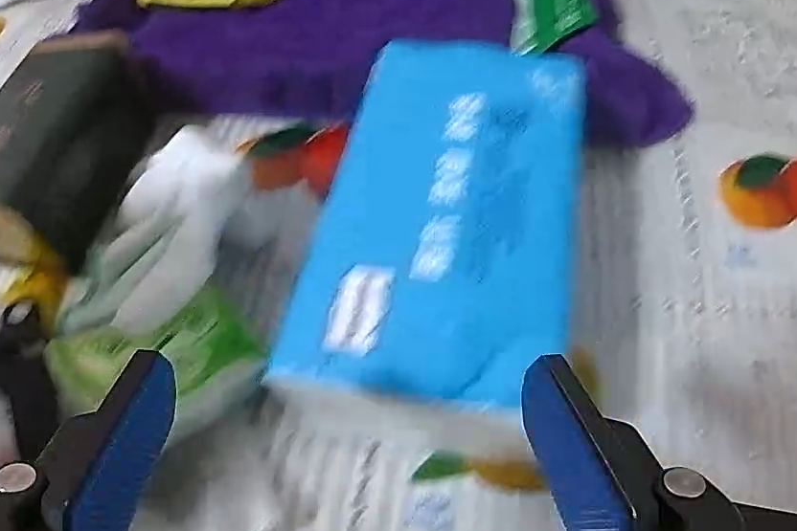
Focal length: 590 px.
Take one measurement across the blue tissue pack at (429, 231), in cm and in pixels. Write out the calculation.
Actual span ~ 8.6 cm
Edges: (329, 197), (573, 280)
Apparent span = sqrt((573 - 329)**2 + (280 - 197)**2) = 258 px
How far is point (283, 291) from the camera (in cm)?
25.2
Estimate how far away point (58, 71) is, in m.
0.282
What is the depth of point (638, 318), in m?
0.212
